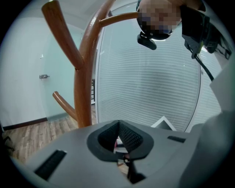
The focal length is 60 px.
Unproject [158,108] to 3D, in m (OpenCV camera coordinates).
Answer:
(0.287, 0.106, 0.340)

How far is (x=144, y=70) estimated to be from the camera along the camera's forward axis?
14.53 inches

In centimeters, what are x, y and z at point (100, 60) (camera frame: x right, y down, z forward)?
(-21.4, -39.6, 58.8)

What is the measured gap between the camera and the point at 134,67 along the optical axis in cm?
40.4

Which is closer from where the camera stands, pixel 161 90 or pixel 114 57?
pixel 161 90

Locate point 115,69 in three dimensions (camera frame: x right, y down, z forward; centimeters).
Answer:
(-2.7, -23.0, 50.0)

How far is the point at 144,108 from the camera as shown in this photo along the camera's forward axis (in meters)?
0.40

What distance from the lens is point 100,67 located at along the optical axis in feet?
1.98

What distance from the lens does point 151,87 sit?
356mm

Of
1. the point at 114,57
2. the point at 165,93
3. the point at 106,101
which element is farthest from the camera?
the point at 106,101

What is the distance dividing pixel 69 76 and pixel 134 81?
127.2 centimetres

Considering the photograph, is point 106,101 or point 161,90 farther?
point 106,101

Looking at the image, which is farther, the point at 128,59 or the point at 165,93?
the point at 128,59

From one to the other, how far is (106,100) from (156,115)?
19.70 inches

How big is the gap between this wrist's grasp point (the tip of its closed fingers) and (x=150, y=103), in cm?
34.6

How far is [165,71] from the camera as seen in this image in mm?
292

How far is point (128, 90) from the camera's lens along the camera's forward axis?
45.7 cm

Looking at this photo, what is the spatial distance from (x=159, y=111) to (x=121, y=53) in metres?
0.57

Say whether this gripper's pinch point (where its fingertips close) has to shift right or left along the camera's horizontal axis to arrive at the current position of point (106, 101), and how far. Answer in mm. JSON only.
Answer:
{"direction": "left", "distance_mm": 150}

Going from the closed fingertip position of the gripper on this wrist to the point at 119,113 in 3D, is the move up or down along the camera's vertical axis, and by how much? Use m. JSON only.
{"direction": "down", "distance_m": 0.148}

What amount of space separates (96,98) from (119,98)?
1.115 ft

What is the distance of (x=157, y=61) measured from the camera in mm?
308

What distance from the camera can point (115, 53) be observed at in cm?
47.6

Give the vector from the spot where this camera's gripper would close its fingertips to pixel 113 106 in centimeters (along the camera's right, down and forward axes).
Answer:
(-6.5, 8.2, 46.0)

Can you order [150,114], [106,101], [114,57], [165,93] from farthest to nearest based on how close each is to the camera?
[106,101] → [114,57] → [150,114] → [165,93]

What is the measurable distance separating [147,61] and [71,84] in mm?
1372

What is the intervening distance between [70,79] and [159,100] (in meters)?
1.47
